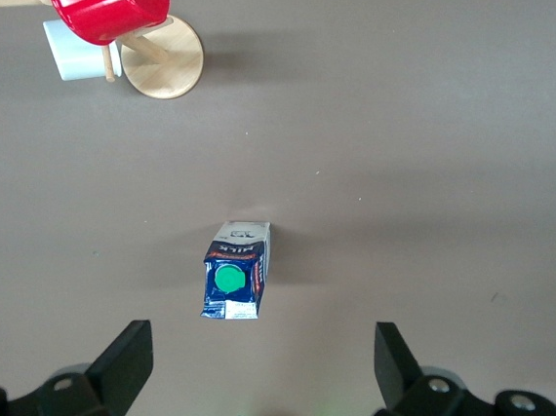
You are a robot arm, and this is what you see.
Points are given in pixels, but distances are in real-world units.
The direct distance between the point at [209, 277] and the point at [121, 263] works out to 0.282 m.
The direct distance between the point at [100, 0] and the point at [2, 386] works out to 0.755 m.
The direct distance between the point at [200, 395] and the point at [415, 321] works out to 0.420 m.
